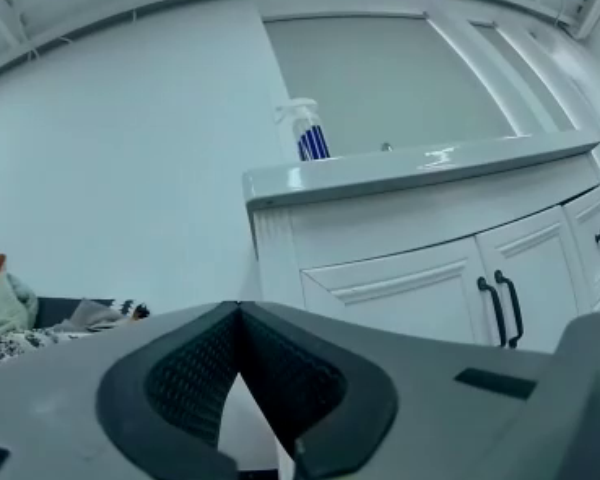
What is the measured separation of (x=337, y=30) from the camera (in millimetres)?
1451

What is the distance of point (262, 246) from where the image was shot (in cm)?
33.3

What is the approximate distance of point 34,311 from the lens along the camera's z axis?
0.55 meters

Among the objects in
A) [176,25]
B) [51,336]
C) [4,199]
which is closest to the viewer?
[51,336]

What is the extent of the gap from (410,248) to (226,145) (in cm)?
82.8

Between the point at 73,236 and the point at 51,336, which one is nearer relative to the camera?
the point at 51,336

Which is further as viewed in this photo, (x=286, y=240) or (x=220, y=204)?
(x=220, y=204)

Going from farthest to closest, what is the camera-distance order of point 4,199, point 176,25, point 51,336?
1. point 176,25
2. point 4,199
3. point 51,336

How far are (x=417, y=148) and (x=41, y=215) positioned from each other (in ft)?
4.64

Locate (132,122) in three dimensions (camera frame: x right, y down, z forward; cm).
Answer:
(-80.8, -55.8, 92.0)

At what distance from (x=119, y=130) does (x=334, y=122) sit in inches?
43.96

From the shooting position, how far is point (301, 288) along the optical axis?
327 millimetres

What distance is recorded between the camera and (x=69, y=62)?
983 millimetres

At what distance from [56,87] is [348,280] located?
2084mm

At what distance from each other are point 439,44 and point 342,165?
2.17 m

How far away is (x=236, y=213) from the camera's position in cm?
85.4

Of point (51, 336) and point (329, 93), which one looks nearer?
point (51, 336)

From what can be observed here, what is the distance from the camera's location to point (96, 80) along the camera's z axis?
0.97 m

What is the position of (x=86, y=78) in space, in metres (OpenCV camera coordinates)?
(-1.343, -1.006, 0.965)

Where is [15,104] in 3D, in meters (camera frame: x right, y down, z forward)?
(-2.068, -0.905, 0.850)

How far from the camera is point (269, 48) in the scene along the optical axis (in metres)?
1.14

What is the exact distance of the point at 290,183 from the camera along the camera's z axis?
1.060 ft

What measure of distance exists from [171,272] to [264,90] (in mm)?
929
